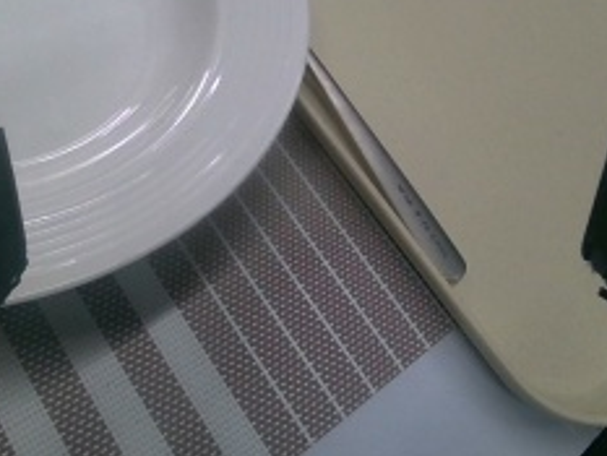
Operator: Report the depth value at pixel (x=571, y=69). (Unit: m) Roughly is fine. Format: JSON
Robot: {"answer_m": 0.26}
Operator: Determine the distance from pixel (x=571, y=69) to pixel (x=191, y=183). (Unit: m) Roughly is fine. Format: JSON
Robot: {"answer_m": 0.19}
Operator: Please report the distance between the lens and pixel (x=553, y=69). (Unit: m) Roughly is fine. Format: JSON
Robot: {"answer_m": 0.26}
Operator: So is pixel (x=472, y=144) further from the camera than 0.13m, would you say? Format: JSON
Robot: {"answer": true}
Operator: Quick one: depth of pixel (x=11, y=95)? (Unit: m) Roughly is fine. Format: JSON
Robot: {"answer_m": 0.18}
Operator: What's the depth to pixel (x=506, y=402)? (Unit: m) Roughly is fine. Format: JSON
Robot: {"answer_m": 0.19}
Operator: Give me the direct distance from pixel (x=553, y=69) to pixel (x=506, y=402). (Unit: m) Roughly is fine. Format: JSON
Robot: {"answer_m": 0.15}
